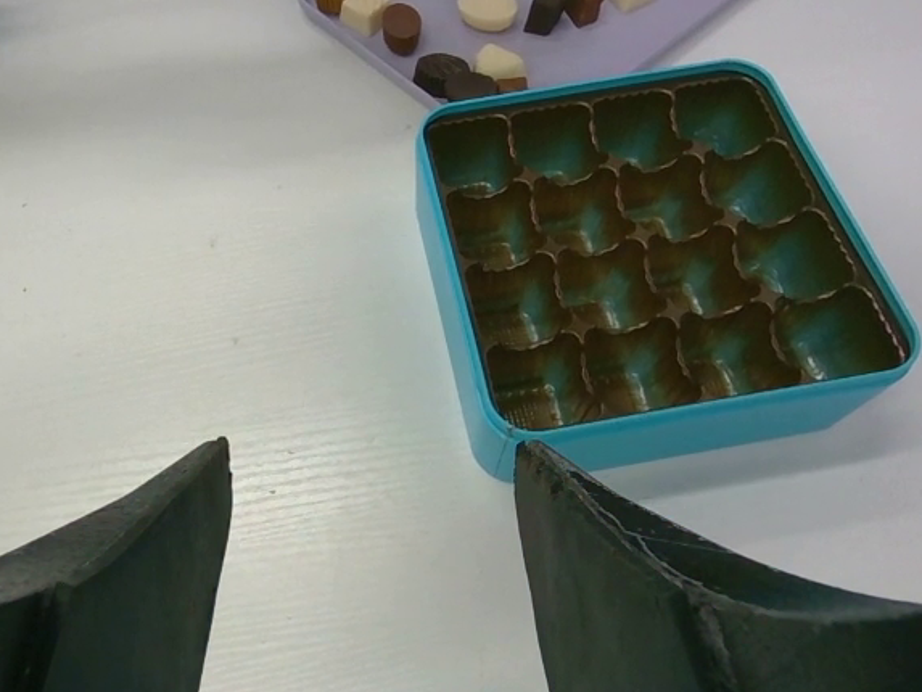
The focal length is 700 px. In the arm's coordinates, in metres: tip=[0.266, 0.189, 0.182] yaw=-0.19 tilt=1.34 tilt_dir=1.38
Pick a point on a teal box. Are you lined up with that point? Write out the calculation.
Teal box: pixel (678, 321)
Where the gripper would land if lowered straight down: (387, 587)
Offset right in the image ≈ 0.130 m
Offset up in the image ≈ 0.104 m
Image right, in the arm's axes = (cos(yaw), sin(yaw)) = (cos(-0.19), sin(-0.19)) = (0.982, -0.189)
Image up, in the arm's axes = (-sin(yaw), cos(yaw)) = (0.189, 0.982)
Move = offset right × image right + offset up × image up = 0.130 × (0.982, -0.189) + 0.104 × (0.189, 0.982) = (0.147, 0.078) m
Goal = tip + move = (0.266, 0.189) + (0.147, 0.078) = (0.413, 0.267) m
Distance to move = √(0.147² + 0.078²) = 0.166 m
Lined up (within 0.02 m)? 0.166 ≥ 0.02, so no
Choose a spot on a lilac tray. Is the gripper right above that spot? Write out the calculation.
Lilac tray: pixel (605, 50)
Where the gripper would land if lowered straight down: (387, 587)
Offset right in the image ≈ 0.141 m
Offset up in the image ≈ 0.325 m
Image right, in the arm's axes = (cos(yaw), sin(yaw)) = (cos(-0.19), sin(-0.19)) = (0.982, -0.189)
Image up, in the arm's axes = (-sin(yaw), cos(yaw)) = (0.189, 0.982)
Move = offset right × image right + offset up × image up = 0.141 × (0.982, -0.189) + 0.325 × (0.189, 0.982) = (0.200, 0.293) m
Goal = tip + move = (0.266, 0.189) + (0.200, 0.293) = (0.466, 0.482) m
Distance to move = √(0.200² + 0.293²) = 0.355 m
Lined up (within 0.02 m)? 0.355 ≥ 0.02, so no
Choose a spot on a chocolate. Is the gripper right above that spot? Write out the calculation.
Chocolate: pixel (403, 23)
Where the gripper would land if lowered straight down: (387, 587)
Offset right in the image ≈ 0.014 m
Offset up in the image ≈ 0.336 m
Image right, in the arm's axes = (cos(yaw), sin(yaw)) = (cos(-0.19), sin(-0.19)) = (0.982, -0.189)
Image up, in the arm's axes = (-sin(yaw), cos(yaw)) = (0.189, 0.982)
Move = offset right × image right + offset up × image up = 0.014 × (0.982, -0.189) + 0.336 × (0.189, 0.982) = (0.077, 0.327) m
Goal = tip + move = (0.266, 0.189) + (0.077, 0.327) = (0.343, 0.516) m
Distance to move = √(0.077² + 0.327²) = 0.336 m
Lined up (within 0.02 m)? 0.336 ≥ 0.02, so no
